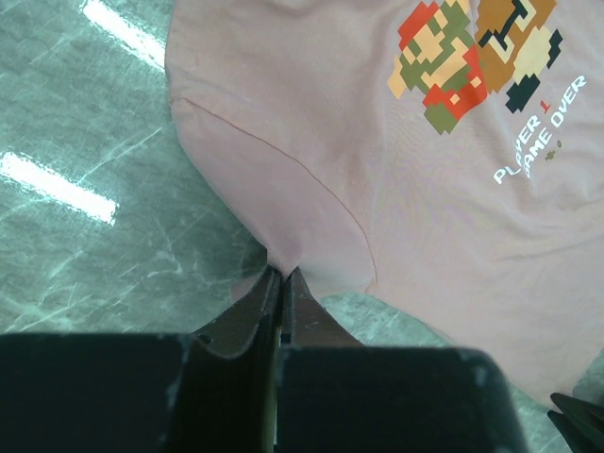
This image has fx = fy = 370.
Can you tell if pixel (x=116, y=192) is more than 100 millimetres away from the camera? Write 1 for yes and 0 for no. 1
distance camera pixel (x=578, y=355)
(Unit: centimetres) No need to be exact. Its depth is about 49 centimetres.
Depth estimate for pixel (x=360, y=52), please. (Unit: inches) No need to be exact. It's about 11 inches away.
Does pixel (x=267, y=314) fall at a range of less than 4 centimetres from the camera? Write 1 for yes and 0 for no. 0
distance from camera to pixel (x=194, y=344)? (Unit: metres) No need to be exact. About 0.04 metres from the camera.
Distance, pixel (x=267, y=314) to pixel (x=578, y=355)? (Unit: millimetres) Close to 566 millimetres.
